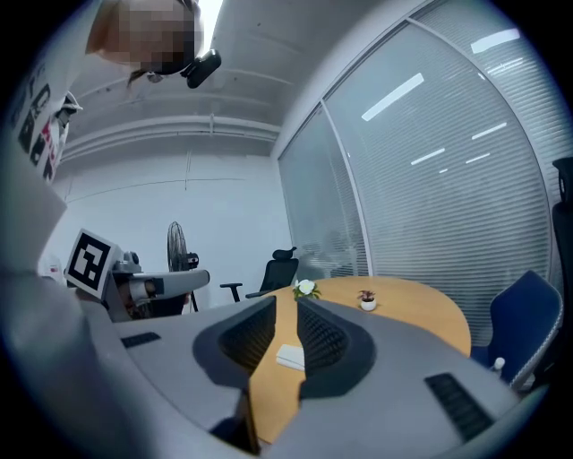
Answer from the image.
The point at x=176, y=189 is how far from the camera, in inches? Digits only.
59.7

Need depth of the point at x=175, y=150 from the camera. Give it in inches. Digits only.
61.7

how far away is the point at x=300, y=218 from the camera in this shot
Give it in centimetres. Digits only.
162.7

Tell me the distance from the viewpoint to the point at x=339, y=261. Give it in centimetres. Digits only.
114.3

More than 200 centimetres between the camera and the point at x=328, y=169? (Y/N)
N

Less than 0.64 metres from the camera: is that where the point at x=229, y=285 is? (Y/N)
N

